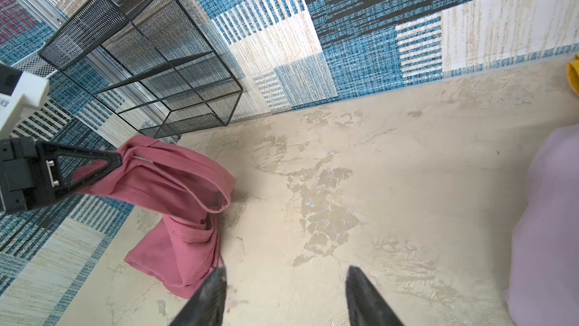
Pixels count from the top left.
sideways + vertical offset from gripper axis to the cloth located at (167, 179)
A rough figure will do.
Left: 17 centimetres, then down: 10 centimetres.
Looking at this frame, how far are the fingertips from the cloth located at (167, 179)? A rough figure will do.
31 centimetres.
